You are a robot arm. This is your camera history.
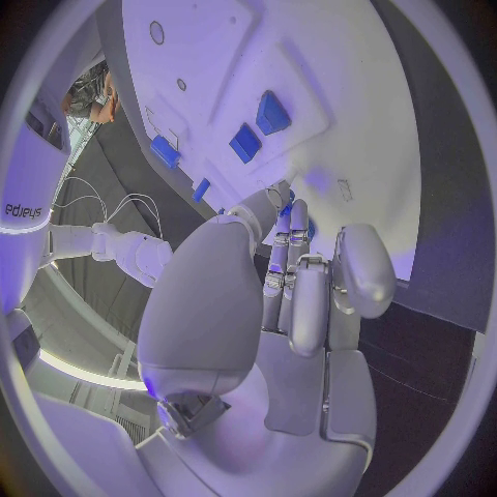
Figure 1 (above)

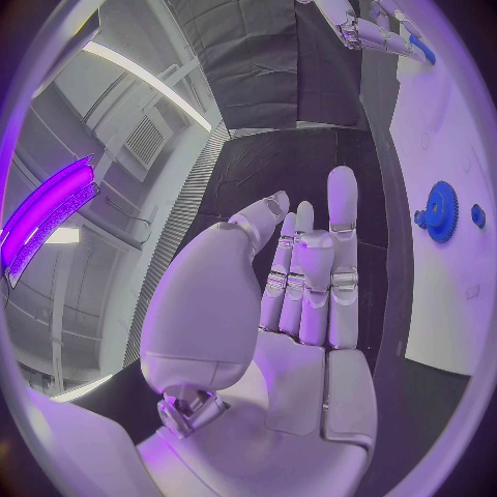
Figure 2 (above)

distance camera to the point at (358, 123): 764 millimeters
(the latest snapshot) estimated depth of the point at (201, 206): 1184 millimeters
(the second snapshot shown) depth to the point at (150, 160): 1588 millimeters
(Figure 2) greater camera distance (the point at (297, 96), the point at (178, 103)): the point at (178, 103)
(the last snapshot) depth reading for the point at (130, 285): 1231 millimeters
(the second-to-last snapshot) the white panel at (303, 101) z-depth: 63 millimeters
